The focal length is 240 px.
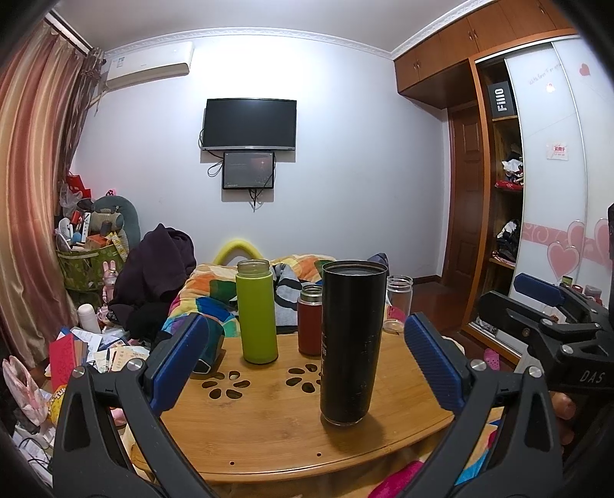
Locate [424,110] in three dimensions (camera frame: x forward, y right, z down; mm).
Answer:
(2021, 1273, -1491)

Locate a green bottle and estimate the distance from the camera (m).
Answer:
[256, 311], 0.364 m

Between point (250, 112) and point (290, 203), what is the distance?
82.9 cm

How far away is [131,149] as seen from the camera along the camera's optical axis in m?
1.432

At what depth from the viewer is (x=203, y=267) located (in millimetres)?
1039

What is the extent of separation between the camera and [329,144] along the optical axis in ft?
6.118

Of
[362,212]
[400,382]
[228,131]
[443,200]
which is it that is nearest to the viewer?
[400,382]

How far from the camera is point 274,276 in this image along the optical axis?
2.721 ft

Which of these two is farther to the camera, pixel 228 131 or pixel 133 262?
pixel 228 131

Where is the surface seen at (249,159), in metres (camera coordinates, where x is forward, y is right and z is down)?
(1.681, -0.448, -0.672)

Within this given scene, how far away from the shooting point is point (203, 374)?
0.327 metres

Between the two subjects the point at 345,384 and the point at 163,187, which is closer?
the point at 345,384

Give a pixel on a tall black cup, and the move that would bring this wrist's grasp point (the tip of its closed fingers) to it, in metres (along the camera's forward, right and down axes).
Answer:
(350, 340), offset (0.073, 0.040, 0.051)

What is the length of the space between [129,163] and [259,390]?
6.684ft

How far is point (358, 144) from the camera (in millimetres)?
1926

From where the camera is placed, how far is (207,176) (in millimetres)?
1678

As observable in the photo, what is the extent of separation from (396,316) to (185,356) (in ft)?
1.568

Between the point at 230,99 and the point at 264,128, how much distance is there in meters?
0.386

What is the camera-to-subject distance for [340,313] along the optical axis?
0.204m

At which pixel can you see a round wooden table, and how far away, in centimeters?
[268, 433], 22.2 centimeters
